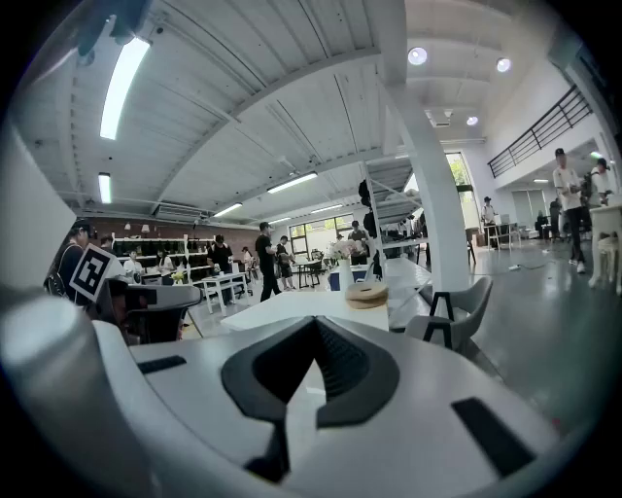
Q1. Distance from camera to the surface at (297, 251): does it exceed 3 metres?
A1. Yes.

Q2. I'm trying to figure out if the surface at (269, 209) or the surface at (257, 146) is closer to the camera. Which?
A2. The surface at (257, 146).

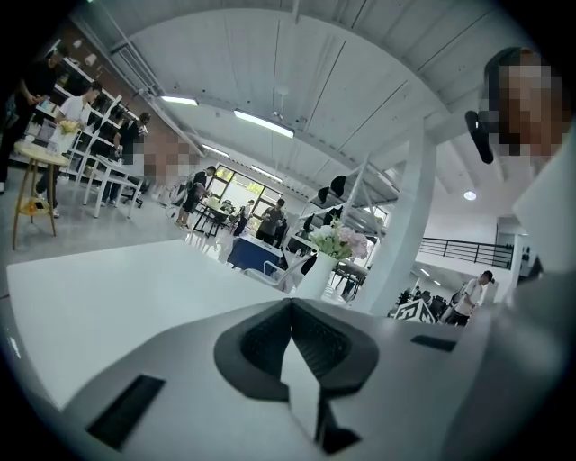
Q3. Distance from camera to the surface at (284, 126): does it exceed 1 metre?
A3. Yes.

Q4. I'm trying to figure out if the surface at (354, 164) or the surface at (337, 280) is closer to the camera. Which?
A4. The surface at (354, 164).

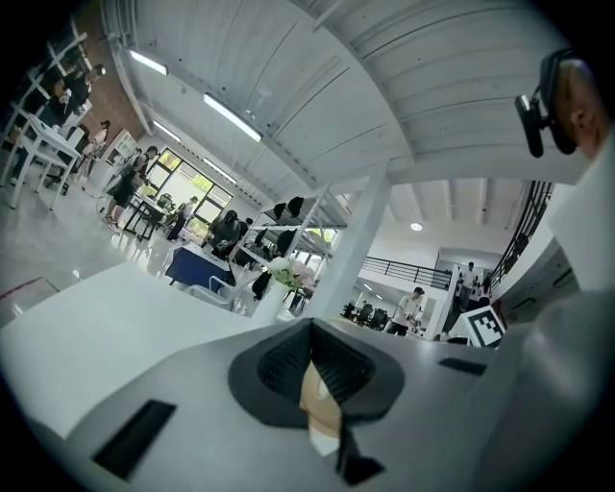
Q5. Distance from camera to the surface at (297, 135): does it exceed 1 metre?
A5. Yes.

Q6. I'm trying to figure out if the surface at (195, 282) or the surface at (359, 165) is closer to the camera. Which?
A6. The surface at (195, 282).

